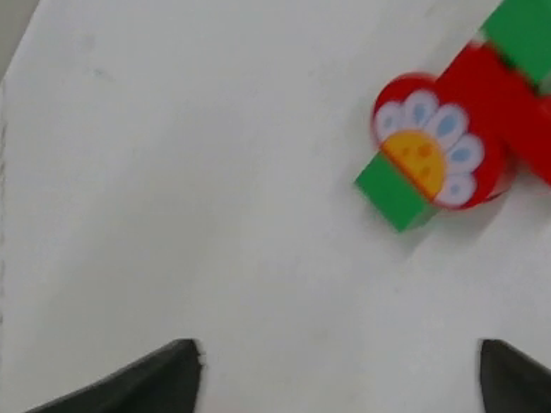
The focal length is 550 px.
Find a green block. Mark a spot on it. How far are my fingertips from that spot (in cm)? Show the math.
Where the fingertips would meet: at (335, 351), depth ~ 14.9 cm
Green block: at (383, 183), depth ~ 24.1 cm
Ahead = object depth - fingertip depth = 24.1 - 14.9 = 9.2 cm
Right of the fingertips ~ 1.7 cm
Down from the fingertips ~ -6.3 cm
Distance = sqrt(ahead**2 + right**2 + down**2) = sqrt(9.2**2 + 1.7**2 + (-6.3)**2) = 11.3 cm
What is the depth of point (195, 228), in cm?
31.0
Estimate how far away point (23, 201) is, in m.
0.35
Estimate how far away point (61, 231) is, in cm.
34.1
